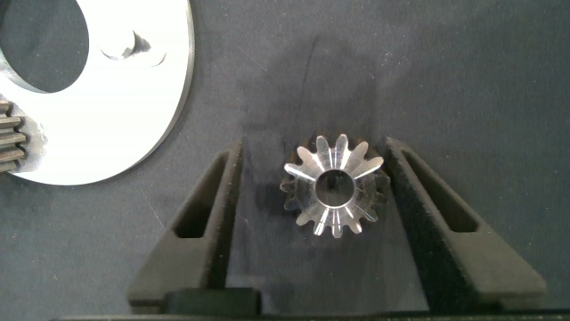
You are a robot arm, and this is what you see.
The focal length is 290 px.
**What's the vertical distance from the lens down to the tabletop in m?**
0.131 meters

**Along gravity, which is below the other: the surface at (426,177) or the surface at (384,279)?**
the surface at (384,279)

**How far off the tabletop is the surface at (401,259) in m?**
0.000 meters

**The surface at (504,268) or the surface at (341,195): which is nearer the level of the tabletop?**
the surface at (341,195)

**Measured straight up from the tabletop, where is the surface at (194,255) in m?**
0.071 meters

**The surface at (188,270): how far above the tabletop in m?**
0.075 meters

